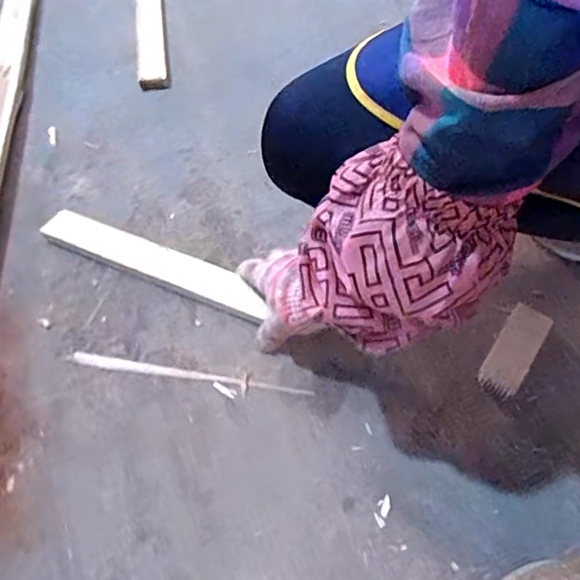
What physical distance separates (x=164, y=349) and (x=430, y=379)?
267mm

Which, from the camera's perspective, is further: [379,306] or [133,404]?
[133,404]

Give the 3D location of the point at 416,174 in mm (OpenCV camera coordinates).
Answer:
(78, -71, 324)

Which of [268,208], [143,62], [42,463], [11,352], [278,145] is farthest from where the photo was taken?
[143,62]

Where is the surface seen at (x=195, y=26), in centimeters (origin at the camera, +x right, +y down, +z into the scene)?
(-15.3, -43.8, 89.3)

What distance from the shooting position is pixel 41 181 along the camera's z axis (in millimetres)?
703

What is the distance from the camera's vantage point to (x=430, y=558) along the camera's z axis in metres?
0.469

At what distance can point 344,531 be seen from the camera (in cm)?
48.5

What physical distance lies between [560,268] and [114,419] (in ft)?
1.609

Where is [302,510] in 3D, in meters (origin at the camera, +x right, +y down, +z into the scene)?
(0.015, 0.184, 0.496)

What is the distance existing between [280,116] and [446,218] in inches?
7.35

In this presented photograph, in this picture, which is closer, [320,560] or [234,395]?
[320,560]

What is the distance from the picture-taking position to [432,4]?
28.5 centimetres

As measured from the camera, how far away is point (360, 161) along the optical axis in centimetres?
37.7

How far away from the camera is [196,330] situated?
0.589m

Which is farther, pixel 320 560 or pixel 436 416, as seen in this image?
pixel 436 416

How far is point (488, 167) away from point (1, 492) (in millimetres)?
480

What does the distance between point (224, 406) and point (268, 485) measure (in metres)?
0.083

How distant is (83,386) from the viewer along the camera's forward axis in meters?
0.565

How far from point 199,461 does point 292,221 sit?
0.951 feet

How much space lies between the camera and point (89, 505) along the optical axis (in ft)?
1.672

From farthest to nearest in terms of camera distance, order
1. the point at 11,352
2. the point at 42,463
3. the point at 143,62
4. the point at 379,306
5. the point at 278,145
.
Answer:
the point at 143,62 > the point at 11,352 > the point at 42,463 > the point at 278,145 > the point at 379,306

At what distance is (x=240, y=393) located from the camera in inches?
21.66
